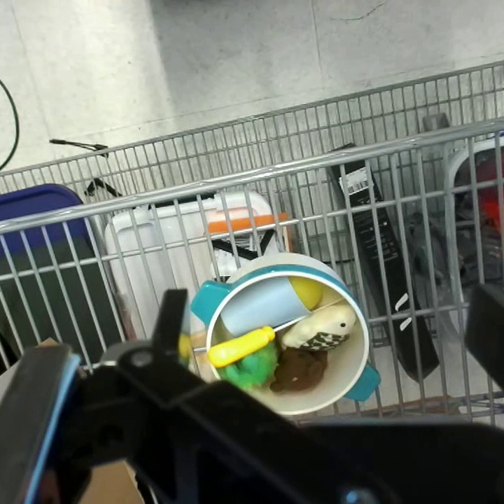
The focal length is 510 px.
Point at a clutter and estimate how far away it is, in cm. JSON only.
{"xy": [302, 365], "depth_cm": 42.5}
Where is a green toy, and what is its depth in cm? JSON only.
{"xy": [246, 373], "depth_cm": 41.8}
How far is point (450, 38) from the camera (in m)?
1.04
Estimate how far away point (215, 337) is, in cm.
41.6
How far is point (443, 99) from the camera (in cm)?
101.9
